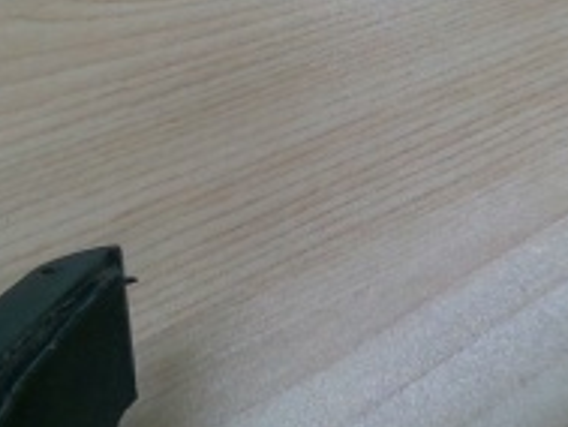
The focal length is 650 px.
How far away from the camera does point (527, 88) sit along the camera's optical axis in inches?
5.24

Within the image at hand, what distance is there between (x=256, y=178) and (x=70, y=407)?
0.203 ft

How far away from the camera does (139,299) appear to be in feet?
0.383

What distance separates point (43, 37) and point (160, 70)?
0.029 metres

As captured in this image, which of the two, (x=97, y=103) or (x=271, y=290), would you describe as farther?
(x=97, y=103)

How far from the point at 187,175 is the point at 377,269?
0.041 meters

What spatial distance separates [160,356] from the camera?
11.1cm

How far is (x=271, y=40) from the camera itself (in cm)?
14.4

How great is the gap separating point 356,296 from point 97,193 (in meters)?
0.053

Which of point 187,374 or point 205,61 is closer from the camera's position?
point 187,374

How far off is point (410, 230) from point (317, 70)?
42mm

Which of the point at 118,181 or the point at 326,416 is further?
the point at 118,181

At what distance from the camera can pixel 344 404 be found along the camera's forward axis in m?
0.104

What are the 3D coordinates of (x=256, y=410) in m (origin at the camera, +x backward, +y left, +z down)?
(-0.105, 0.004, 0.032)

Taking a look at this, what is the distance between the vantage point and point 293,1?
14.9 centimetres

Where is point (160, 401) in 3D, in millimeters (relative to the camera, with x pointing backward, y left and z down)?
(-107, 20, 31)

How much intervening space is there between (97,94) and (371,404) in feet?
0.277

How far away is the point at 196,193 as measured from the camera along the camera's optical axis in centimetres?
12.6

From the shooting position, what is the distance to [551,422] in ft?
0.329

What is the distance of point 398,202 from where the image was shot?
0.122 metres

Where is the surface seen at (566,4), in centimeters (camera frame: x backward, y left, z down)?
(-14.4, -6.4, -4.7)
